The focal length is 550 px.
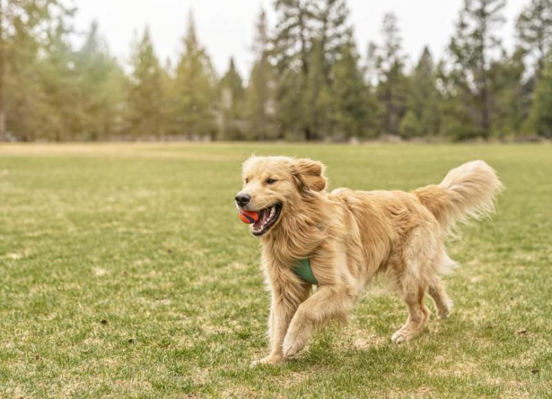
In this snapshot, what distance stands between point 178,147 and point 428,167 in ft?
106

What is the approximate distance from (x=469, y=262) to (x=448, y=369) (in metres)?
4.01

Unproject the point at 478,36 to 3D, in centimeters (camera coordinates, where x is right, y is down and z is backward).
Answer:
(2208, -1783, -5956)

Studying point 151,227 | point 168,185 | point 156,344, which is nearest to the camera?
point 156,344

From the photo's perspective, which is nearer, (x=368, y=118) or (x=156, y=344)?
(x=156, y=344)

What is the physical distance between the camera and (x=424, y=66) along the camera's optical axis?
7538cm

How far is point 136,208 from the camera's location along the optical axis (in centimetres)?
1336

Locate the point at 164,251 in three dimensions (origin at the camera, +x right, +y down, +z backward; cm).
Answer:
(-172, 81, -844)

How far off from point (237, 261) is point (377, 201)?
3421mm

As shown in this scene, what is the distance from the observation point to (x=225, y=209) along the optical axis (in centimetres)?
1305

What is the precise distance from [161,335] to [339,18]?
66994 mm

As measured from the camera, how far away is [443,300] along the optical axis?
17.4ft

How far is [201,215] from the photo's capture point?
1223 centimetres

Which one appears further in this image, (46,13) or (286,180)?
(46,13)

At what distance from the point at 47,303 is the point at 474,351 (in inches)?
164

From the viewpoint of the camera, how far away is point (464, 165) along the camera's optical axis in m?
5.64

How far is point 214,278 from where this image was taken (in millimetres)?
6875

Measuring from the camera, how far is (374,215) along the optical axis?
4.76m

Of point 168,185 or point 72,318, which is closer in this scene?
point 72,318

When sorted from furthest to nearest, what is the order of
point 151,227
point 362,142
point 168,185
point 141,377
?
point 362,142, point 168,185, point 151,227, point 141,377

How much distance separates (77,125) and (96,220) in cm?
7112

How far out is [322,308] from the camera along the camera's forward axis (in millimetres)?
4113

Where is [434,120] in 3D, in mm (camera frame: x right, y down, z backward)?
(19933, -9901, -68750)
